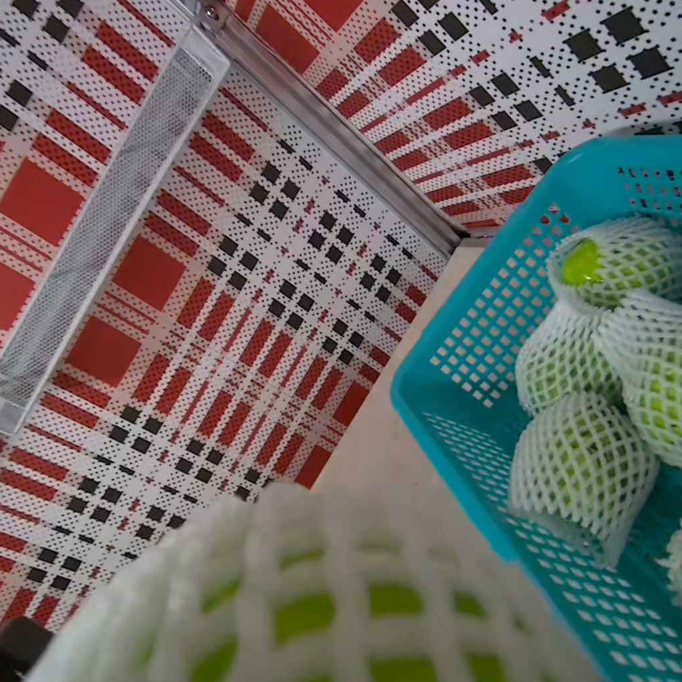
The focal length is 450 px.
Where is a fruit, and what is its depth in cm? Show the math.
Position in the image: (581, 478)
Edges: (550, 530), (618, 412)
Size in pixels = sqrt((618 - 550)^2 + (530 - 412)^2) = 136 px
Actual size ≈ 8.7 cm
Depth = focal length * actual size / size in pixels = 450 * 8.7 / 136 = 28.8 cm
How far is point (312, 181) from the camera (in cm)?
63.2
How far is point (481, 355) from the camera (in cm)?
42.8
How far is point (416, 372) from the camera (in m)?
0.428
